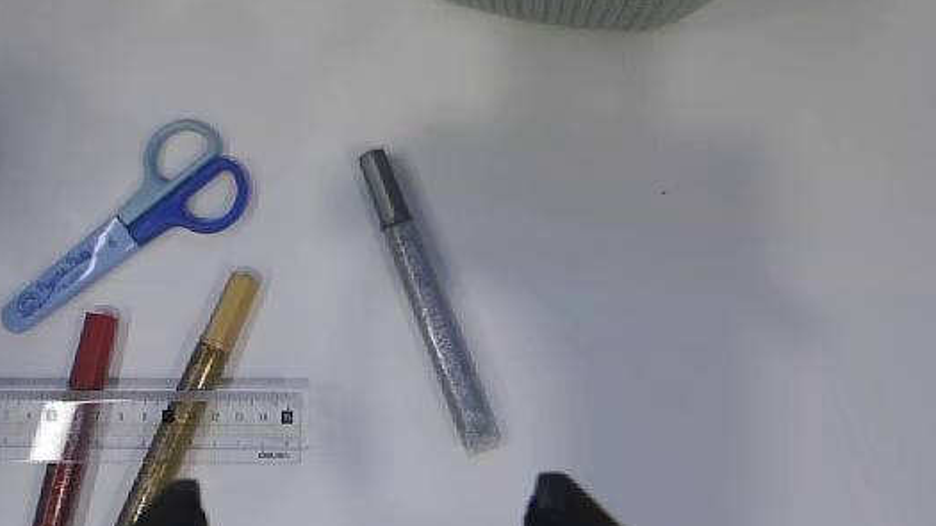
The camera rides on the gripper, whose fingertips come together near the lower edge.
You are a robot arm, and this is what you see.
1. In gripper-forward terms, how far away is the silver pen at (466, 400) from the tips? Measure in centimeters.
roughly 19.9 centimetres
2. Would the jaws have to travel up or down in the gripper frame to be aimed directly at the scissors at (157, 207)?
down
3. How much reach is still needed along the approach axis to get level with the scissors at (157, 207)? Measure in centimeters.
roughly 26.5 centimetres
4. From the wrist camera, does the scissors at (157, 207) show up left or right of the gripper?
left
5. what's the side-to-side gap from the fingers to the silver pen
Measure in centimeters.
4.5 centimetres to the right
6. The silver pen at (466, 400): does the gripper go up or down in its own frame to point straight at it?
down
